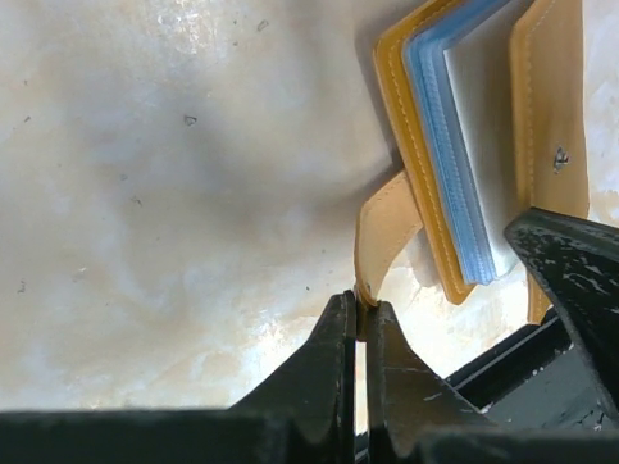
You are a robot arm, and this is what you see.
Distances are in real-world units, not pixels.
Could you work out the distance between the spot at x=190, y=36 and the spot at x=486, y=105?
Approximately 0.077 m.

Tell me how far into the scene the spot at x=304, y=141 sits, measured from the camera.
Approximately 0.152 m.

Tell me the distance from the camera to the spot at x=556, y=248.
Approximately 0.135 m.

